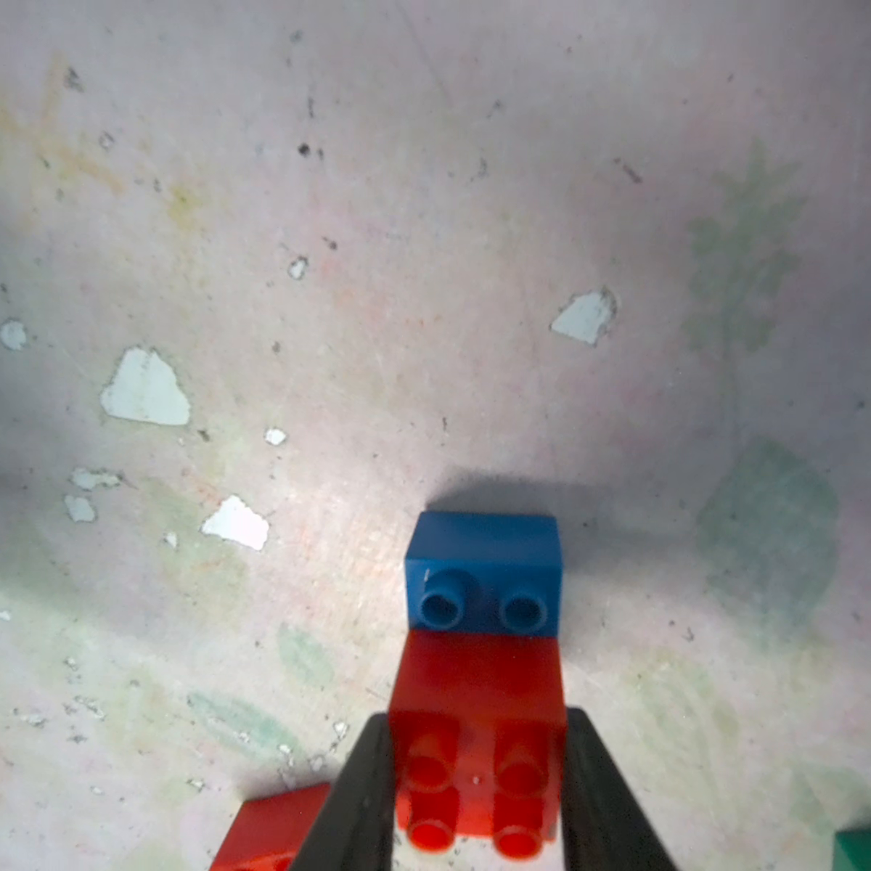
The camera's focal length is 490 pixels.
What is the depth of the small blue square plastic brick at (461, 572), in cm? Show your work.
True size ≈ 3.1 cm
Opposite edges: (405, 570), (562, 577)
Apparent size = √((562 - 405)² + (577 - 570)²) = 157 px
Depth = focal length · true size / apparent size = 490 · 3.1 / 157 = 9.7 cm
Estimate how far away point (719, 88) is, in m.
0.089
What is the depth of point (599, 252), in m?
0.099
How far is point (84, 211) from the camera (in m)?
0.106
